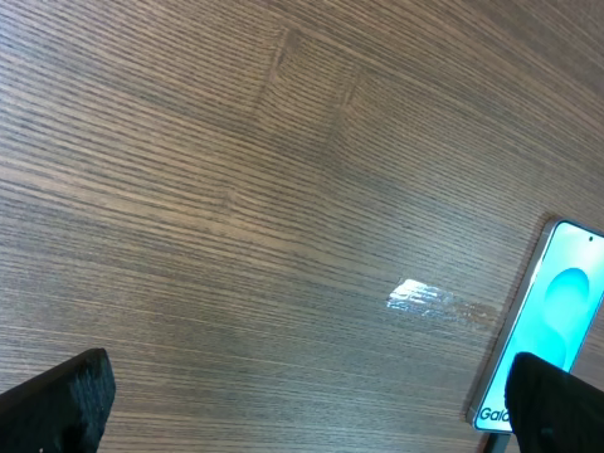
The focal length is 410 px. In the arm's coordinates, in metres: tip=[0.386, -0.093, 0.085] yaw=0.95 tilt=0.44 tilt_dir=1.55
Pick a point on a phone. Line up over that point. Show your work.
Phone: pixel (576, 253)
Where the gripper would land: (236, 257)
Gap right in the image ~ 0.213 m
Gap up in the image ~ -0.015 m
Image right, in the arm's axes = (cos(yaw), sin(yaw)) = (cos(0.95), sin(0.95)) = (0.582, 0.813)
Image up, in the arm's axes = (-sin(yaw), cos(yaw)) = (-0.813, 0.582)
Move = gap right * image right + gap up * image up = 0.213 * (0.582, 0.813) + (-0.015) * (-0.813, 0.582) = (0.136, 0.164) m
Target = tip + move = (0.386, -0.093) + (0.136, 0.164) = (0.522, 0.071) m
Distance to move = sqrt(0.136**2 + 0.164**2) = 0.213 m
Lined up already (within 0.02 m)? 0.213 >= 0.02, so no
